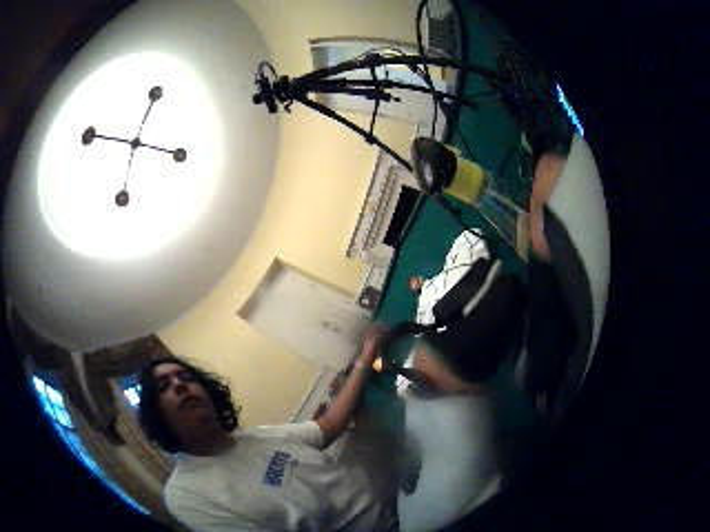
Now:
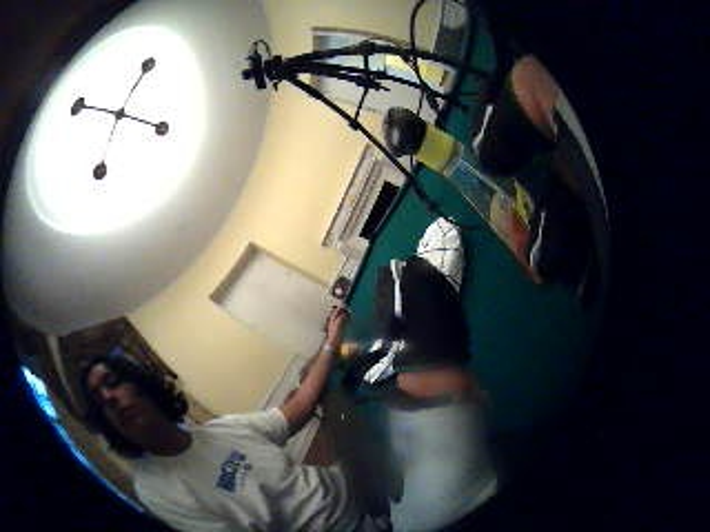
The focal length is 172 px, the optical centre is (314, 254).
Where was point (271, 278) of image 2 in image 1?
[297, 292]
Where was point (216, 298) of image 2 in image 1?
[244, 314]
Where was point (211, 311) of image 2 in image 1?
[240, 326]
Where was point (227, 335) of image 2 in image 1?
[256, 350]
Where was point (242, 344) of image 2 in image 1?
[272, 359]
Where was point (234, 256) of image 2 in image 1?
[259, 272]
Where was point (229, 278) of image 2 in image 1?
[256, 293]
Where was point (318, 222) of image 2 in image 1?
[341, 233]
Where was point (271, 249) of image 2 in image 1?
[296, 263]
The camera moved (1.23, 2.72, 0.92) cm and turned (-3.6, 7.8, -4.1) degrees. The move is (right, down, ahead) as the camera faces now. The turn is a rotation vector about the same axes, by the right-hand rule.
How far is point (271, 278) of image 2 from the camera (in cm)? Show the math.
Same point in image 1: (297, 292)
Lens distortion: small
Corrected for the turn = (297, 292) rotated by (3.6, -7.8, 4.1) degrees = (271, 279)
Disparity in y = 279 - 278 = 1 px, too small to triangulate
Depth ~ 348.5 cm
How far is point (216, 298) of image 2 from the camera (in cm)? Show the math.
Same point in image 1: (244, 314)
Lens distortion: too large to triangulate
Depth ~ 301.4 cm
